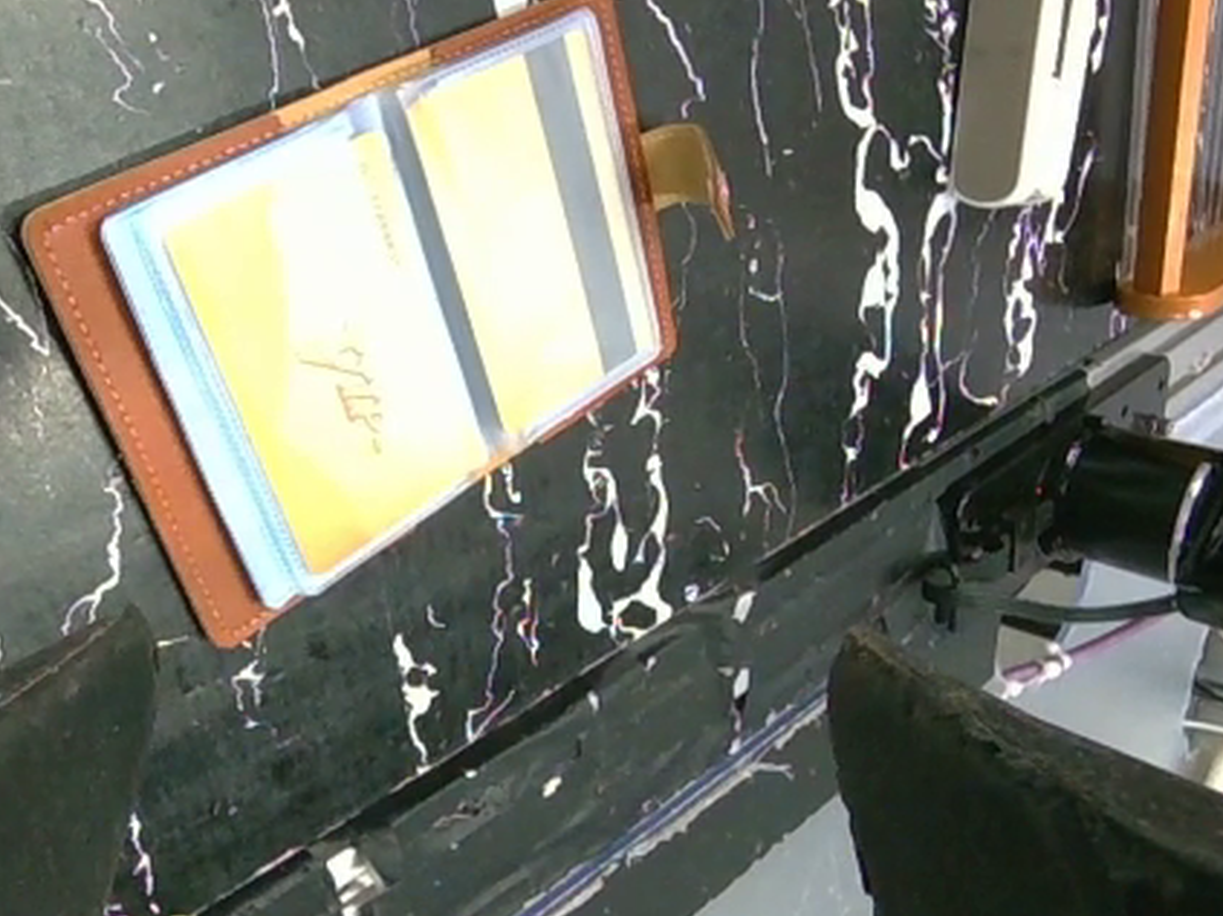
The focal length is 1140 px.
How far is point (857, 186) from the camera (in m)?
0.38
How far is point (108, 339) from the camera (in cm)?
22.0
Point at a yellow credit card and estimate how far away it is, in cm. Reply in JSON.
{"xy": [305, 278], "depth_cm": 24.0}
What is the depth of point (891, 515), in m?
0.45
